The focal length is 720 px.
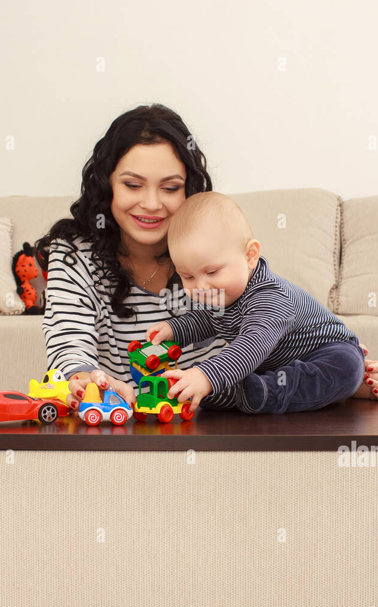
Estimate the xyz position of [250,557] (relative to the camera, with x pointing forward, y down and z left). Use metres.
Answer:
(0.95, 0.34, -0.08)

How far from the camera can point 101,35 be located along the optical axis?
2862 millimetres

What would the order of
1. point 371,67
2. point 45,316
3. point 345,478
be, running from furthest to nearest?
point 371,67
point 45,316
point 345,478

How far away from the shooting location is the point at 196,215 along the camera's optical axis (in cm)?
115

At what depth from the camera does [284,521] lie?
0.94 meters

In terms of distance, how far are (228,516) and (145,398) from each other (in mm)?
226

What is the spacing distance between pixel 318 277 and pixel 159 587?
5.15 feet

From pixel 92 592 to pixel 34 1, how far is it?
255 centimetres

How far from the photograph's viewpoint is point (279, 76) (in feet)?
9.19

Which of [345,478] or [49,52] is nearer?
[345,478]

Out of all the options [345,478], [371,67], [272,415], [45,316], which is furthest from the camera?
[371,67]

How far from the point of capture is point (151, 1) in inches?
112

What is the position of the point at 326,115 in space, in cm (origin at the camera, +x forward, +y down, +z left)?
(278, -72, -53)

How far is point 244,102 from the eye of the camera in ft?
9.26

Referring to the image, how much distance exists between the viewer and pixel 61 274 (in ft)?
4.48

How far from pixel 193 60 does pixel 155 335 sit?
1.88m

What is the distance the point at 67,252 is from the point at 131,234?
0.43ft

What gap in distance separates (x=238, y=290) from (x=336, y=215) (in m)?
1.48

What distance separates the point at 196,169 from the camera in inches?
54.4

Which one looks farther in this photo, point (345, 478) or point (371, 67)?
point (371, 67)

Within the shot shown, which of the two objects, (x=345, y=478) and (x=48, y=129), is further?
(x=48, y=129)

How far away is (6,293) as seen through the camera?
7.63 feet

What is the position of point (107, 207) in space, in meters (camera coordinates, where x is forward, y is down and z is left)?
(1.39, -0.18, 0.16)
